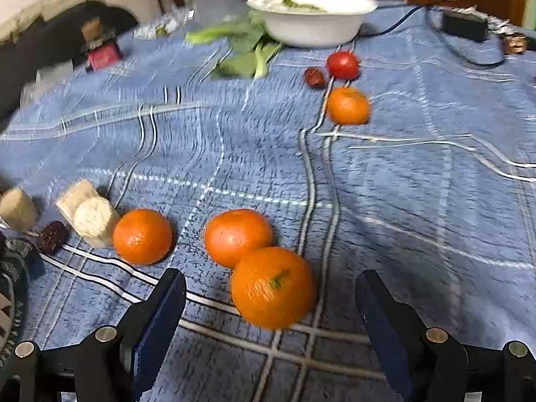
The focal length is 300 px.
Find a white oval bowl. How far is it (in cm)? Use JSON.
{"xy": [332, 27], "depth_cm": 28.4}
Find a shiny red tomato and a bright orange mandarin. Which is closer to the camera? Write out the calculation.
Shiny red tomato: pixel (343, 63), depth: about 25.3 cm
Bright orange mandarin: pixel (272, 285), depth: about 11.5 cm
Comparison: 11.5 < 25.3
Answer: bright orange mandarin
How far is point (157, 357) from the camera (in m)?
0.076
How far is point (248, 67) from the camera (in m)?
0.302
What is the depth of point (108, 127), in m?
0.272
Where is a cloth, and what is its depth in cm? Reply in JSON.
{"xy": [469, 192], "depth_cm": 14.8}
